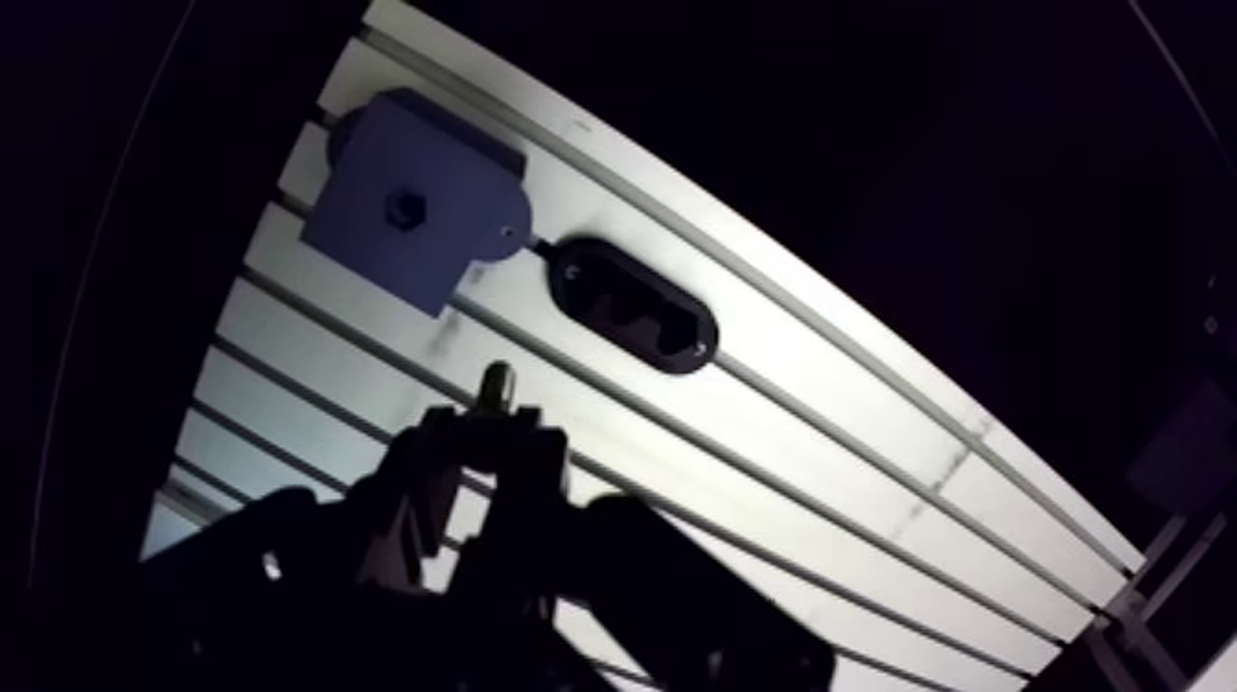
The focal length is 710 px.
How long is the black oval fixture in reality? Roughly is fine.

0.11m.

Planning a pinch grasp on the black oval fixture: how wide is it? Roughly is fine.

0.04m.

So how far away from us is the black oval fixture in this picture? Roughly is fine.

0.35m.

